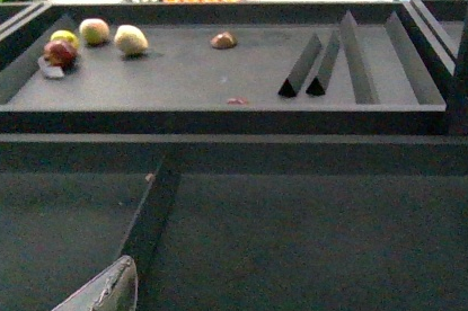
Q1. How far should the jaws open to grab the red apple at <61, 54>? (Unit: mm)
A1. Looks like 83 millimeters.

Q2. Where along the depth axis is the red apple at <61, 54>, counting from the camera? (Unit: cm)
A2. Looks like 126.0 centimeters.

